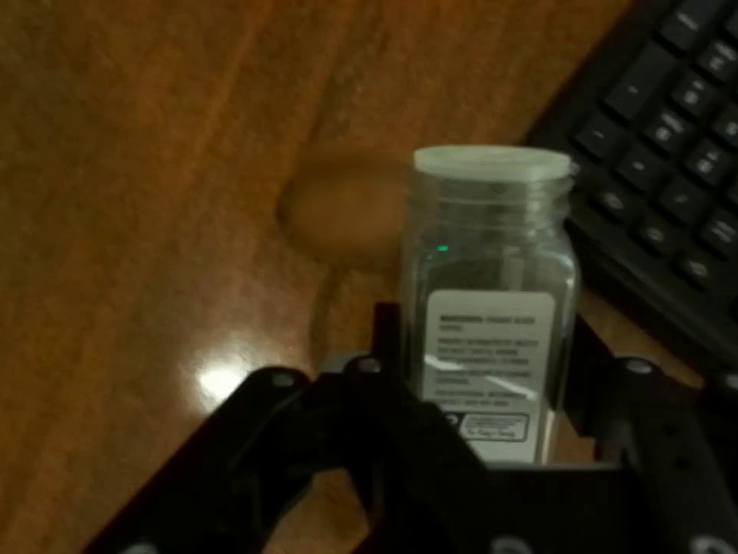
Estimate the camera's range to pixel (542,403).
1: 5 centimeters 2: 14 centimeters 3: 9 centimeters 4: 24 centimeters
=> 2: 14 centimeters
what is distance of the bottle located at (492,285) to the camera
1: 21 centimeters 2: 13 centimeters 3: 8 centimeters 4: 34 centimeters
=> 2: 13 centimeters
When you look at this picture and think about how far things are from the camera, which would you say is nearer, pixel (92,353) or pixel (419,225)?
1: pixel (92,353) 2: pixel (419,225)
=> 2: pixel (419,225)
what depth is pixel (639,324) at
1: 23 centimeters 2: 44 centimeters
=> 1: 23 centimeters
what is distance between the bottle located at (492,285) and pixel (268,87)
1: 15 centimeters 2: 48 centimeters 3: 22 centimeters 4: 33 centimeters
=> 1: 15 centimeters
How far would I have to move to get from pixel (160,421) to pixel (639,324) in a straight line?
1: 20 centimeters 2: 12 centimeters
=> 1: 20 centimeters
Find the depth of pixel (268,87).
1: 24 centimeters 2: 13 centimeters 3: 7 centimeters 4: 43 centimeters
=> 1: 24 centimeters
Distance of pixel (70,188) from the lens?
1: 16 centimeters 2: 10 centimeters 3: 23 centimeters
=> 3: 23 centimeters
